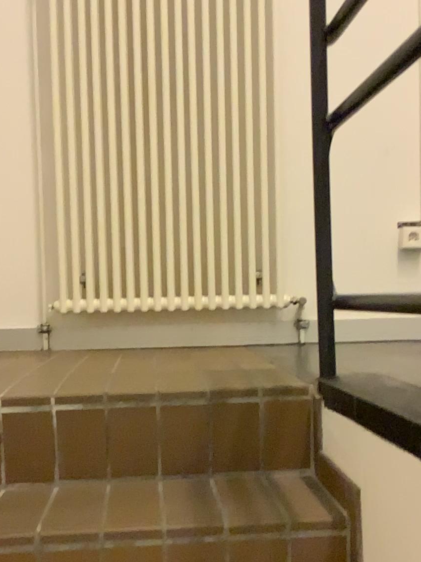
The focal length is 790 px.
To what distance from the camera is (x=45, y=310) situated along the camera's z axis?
109 inches

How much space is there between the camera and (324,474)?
5.06 feet

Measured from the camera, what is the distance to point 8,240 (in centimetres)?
277

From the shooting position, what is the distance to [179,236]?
8.90ft

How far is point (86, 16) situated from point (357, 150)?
102 cm

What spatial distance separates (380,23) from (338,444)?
1858 mm

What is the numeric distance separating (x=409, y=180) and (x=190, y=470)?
1.51 m

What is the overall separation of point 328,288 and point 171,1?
1.47 meters

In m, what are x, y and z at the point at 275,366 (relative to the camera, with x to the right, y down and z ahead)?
(0.16, 0.21, 1.95)

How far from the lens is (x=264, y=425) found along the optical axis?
5.26ft

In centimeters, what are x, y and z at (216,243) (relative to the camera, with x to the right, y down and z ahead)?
(2, -13, 273)

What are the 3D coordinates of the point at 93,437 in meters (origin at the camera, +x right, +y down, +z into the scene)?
(-0.24, 0.31, 1.58)

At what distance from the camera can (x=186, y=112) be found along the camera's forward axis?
2687 millimetres

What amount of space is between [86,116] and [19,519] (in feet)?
5.47

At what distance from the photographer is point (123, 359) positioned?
6.62ft

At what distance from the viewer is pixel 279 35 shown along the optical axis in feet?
8.83

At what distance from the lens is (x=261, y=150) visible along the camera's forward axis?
8.89 ft
